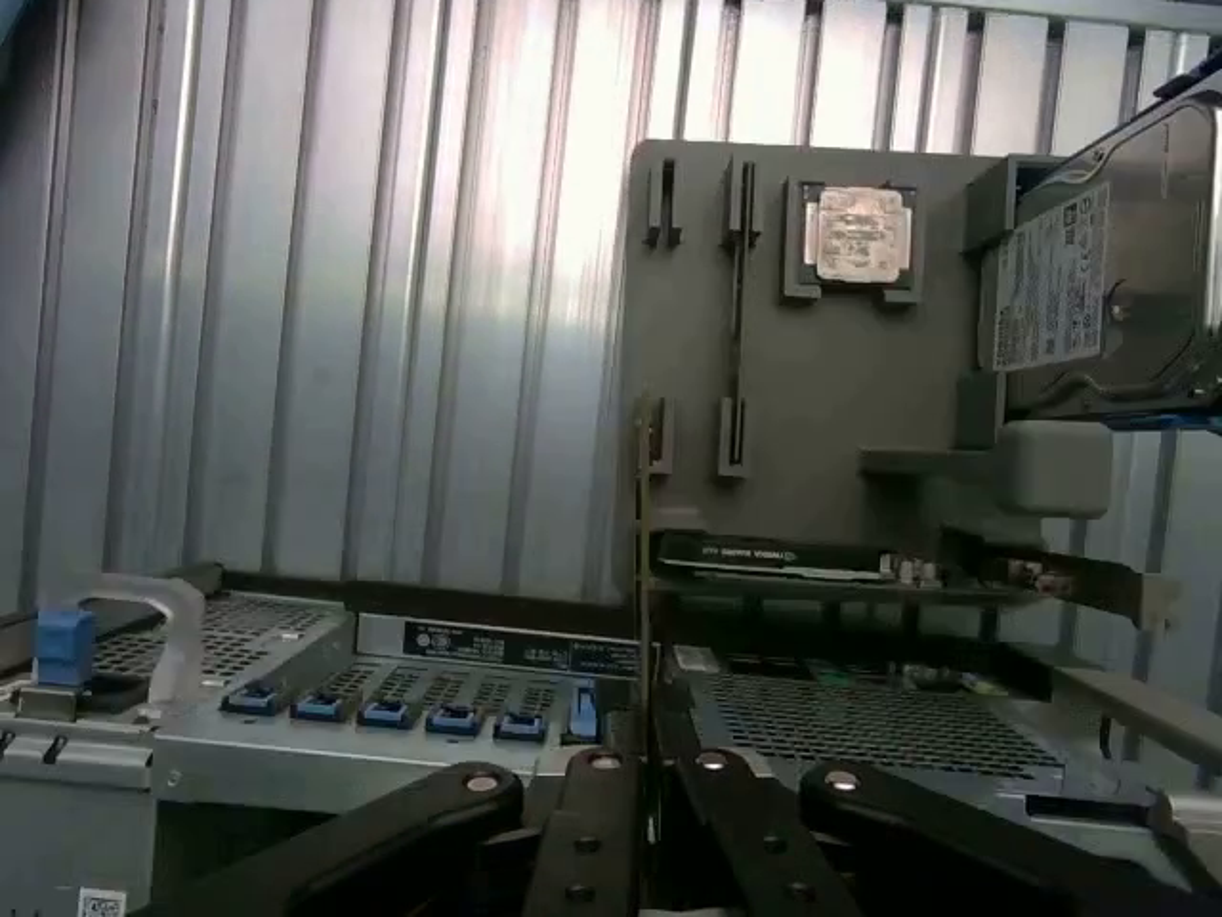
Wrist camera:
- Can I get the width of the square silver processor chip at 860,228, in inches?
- Maybe 1.9 inches.
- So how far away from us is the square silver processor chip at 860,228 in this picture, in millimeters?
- About 344 millimeters from the camera.
